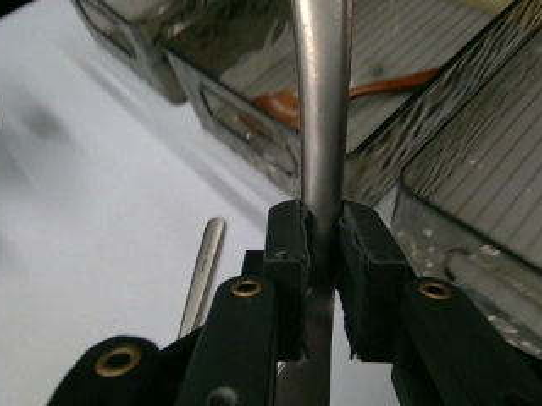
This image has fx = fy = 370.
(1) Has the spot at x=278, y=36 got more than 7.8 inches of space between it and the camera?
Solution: yep
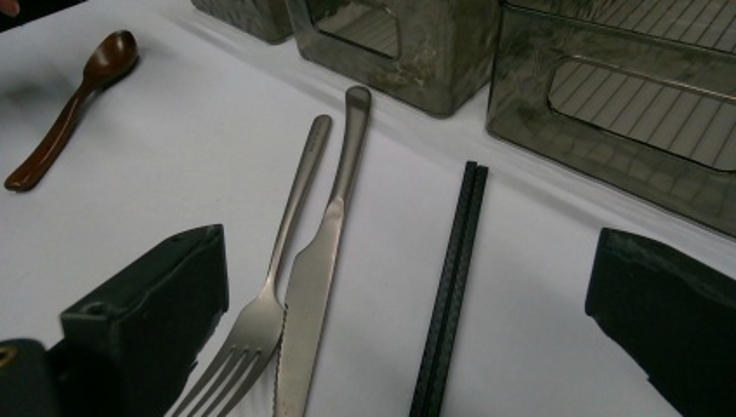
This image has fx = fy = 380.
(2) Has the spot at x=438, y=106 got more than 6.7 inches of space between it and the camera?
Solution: yep
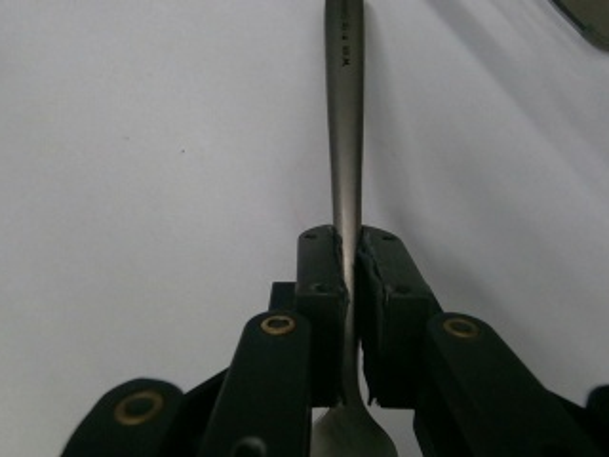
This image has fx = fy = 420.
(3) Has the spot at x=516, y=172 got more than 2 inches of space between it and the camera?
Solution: yep
